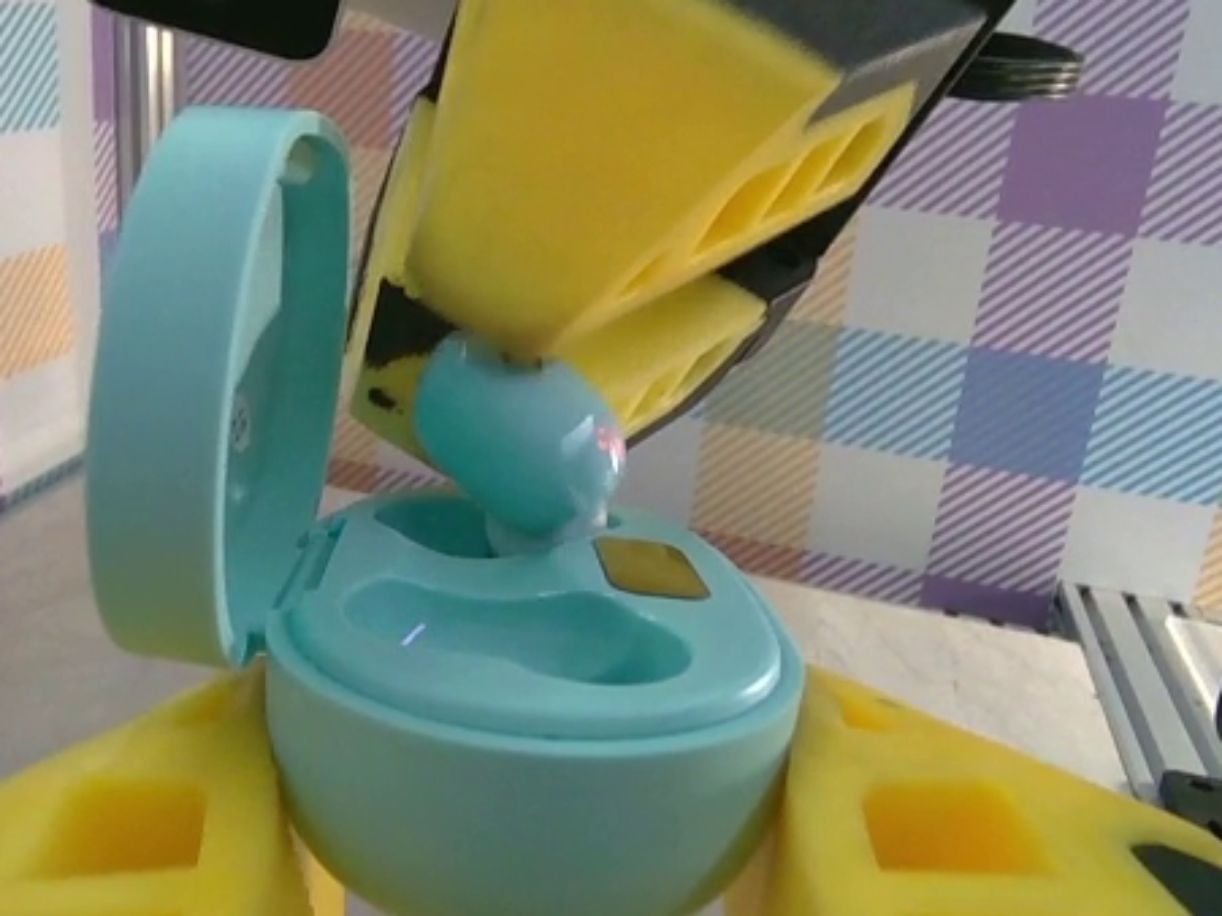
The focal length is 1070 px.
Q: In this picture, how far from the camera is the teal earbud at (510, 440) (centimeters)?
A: The camera sees the teal earbud at (510, 440) at a depth of 9.2 centimeters.
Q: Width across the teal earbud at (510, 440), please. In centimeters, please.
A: Side to side, the width of the teal earbud at (510, 440) is about 1.9 centimeters.
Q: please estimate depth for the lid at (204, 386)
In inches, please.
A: Measured from the camera, the lid at (204, 386) is 2.5 inches away.
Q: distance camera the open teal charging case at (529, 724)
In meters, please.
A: From the viewpoint of this photo, the open teal charging case at (529, 724) is 0.061 meters away.
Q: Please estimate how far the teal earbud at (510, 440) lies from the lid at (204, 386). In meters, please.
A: In the real scene, the teal earbud at (510, 440) and the lid at (204, 386) are separated by 0.034 meters, point to point.
